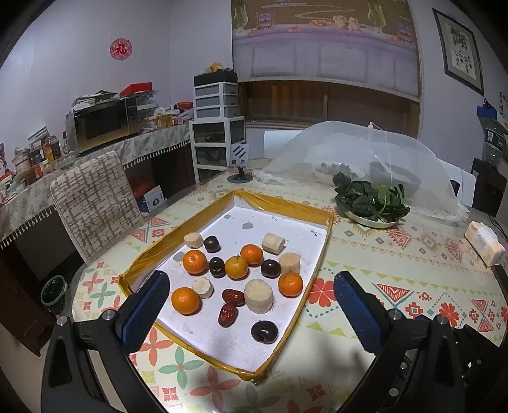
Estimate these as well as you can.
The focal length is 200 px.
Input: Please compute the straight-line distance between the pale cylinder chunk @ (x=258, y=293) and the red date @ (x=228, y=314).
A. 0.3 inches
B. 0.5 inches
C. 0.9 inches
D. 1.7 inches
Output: D.
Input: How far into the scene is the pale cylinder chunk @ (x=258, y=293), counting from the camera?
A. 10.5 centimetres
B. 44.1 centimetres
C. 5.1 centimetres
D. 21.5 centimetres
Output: D.
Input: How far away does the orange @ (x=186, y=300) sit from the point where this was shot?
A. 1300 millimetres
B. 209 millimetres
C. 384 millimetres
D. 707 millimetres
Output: B.
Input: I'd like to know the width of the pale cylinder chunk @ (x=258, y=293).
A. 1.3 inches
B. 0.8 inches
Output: A.
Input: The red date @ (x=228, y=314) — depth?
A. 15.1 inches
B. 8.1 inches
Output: B.
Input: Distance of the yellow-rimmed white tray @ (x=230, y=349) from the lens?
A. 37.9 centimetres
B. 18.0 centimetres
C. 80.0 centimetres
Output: B.
